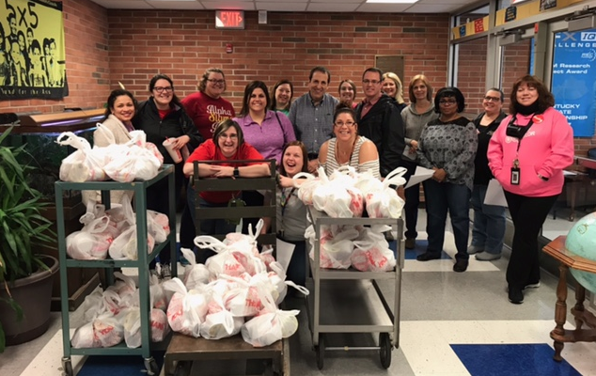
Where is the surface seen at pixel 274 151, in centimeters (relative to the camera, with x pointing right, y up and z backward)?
(-17, 25, -358)

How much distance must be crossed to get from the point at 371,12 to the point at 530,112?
3.48 metres

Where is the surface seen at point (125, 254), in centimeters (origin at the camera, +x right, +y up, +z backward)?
(-80, -31, -237)

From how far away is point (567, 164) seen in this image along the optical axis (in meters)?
3.15

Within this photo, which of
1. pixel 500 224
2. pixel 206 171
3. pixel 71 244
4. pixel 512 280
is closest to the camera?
pixel 71 244

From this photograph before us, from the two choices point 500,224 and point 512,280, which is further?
point 500,224

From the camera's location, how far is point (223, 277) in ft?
7.75

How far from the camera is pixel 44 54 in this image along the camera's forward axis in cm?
439

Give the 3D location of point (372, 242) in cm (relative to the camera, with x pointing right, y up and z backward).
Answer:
(37, -27, -254)

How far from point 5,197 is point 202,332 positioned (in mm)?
1426

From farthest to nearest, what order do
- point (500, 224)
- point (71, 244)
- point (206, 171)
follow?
point (500, 224) → point (206, 171) → point (71, 244)

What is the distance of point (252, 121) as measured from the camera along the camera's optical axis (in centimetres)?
358

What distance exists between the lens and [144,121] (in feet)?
11.5

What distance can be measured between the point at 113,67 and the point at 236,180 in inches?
167

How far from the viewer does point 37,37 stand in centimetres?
426

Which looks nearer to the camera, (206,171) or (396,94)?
(206,171)

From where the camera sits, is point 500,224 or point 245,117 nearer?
point 245,117

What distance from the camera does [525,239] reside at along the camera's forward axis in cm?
338

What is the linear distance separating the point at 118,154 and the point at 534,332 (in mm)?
2542

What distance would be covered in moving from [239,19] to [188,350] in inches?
190

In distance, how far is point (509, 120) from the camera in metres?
3.42

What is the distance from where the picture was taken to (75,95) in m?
5.11

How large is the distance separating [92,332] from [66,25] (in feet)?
11.7
